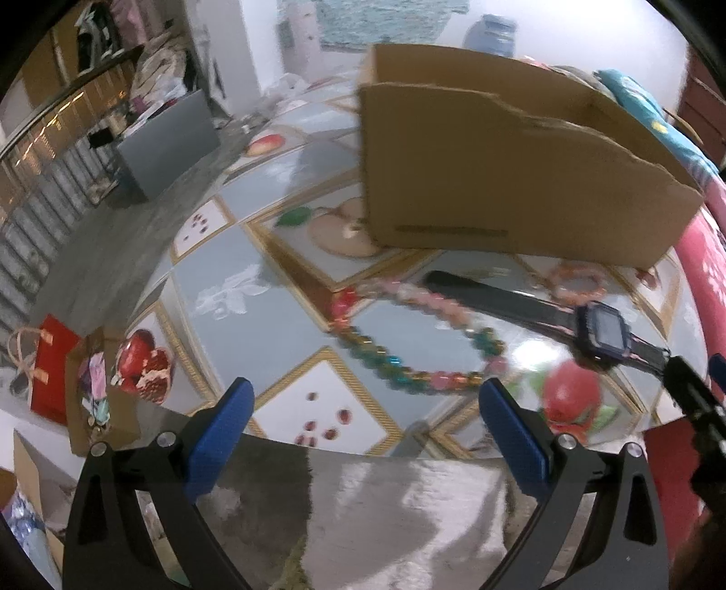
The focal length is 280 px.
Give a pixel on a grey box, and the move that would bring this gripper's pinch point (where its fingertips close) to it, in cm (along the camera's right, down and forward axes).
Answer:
(168,140), offset (-97.2, -86.2, 82.0)

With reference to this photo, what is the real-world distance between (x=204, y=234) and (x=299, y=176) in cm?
10.3

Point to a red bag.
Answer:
(49, 363)

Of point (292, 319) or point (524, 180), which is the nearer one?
point (524, 180)

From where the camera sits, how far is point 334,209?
21.3 cm

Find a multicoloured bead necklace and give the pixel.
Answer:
[408,336]

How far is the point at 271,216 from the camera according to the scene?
0.214m

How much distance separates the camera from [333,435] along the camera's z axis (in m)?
0.135

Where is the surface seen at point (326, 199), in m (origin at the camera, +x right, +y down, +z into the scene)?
(-0.031, -0.089, 0.220)

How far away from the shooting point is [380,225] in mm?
169

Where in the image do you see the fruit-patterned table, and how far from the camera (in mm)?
(237, 291), 179 mm

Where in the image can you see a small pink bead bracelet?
[577, 280]

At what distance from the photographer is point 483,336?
0.497 ft

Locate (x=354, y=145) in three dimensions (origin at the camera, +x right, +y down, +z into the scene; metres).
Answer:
(-0.010, -0.173, 0.265)

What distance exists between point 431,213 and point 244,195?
17.7cm

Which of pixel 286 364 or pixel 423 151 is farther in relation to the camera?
pixel 286 364

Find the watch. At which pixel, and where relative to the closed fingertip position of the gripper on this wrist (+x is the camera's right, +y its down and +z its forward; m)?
[599, 327], offset (0.153, -0.021, 0.003)

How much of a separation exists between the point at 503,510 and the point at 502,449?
73 millimetres

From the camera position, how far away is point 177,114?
89.7 centimetres

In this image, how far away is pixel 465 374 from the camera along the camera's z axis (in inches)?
5.64

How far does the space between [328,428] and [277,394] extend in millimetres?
34

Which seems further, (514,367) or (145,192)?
(145,192)

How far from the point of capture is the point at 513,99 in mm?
228
